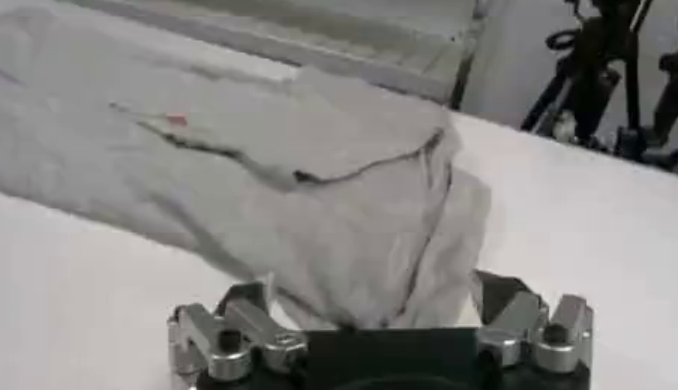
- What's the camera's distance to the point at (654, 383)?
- Close to 24.0 centimetres.
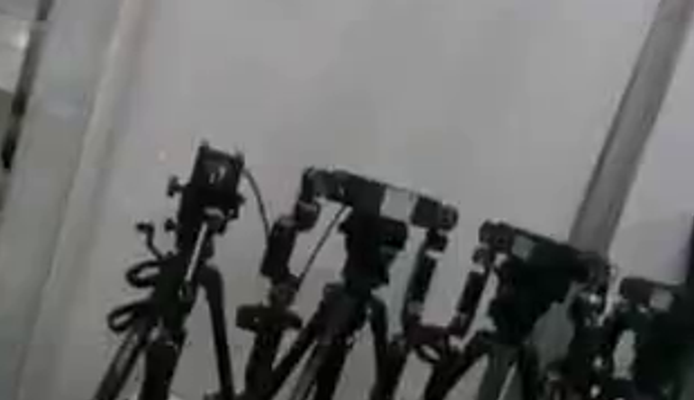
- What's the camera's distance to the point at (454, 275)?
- Close to 162.8 centimetres.
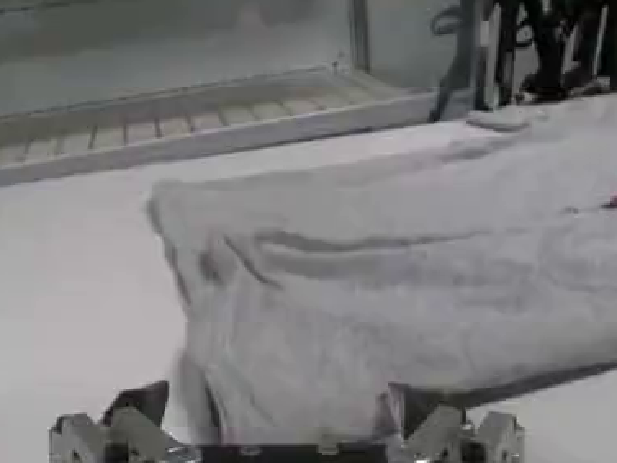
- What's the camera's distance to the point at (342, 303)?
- Close to 29.6 centimetres.
